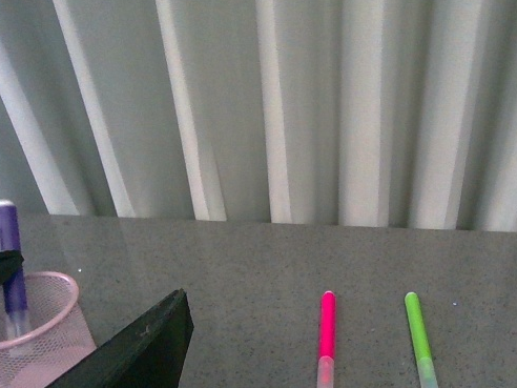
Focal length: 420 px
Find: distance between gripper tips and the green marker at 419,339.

35.6 cm

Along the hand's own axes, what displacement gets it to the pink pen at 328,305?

left 0.1 cm, down 25.8 cm, forward 27.8 cm

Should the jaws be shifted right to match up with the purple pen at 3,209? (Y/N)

N

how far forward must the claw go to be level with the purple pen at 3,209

16.7 cm

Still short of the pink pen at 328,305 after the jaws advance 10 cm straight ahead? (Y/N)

Y

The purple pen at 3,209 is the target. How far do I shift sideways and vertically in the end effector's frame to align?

left 22.4 cm, down 7.1 cm

